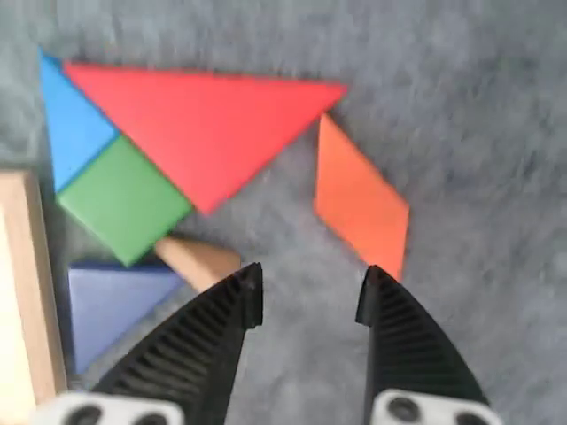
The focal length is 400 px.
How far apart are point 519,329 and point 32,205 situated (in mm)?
209

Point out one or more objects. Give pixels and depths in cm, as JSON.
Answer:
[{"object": "orange parallelogram", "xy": [362, 204], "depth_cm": 15.8}, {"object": "red triangle", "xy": [205, 124], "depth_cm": 14.8}]

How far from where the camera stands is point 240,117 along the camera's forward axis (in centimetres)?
14.8

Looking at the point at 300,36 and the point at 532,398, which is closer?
the point at 300,36

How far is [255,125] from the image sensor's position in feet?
0.488

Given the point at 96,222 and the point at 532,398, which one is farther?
the point at 532,398

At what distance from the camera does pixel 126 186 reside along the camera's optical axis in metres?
0.153

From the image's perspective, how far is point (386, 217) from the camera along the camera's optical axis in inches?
6.31

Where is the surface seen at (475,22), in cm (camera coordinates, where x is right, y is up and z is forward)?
(7.1, 6.8, 14.7)

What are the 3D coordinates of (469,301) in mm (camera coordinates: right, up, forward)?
(82, -41, 176)

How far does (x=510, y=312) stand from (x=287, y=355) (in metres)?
0.101

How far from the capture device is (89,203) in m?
0.153

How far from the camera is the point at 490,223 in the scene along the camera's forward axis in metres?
0.168

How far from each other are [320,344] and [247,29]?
133 millimetres

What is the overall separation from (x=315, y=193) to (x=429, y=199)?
46 millimetres

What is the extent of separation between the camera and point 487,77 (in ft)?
0.501

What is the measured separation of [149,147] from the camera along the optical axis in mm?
148
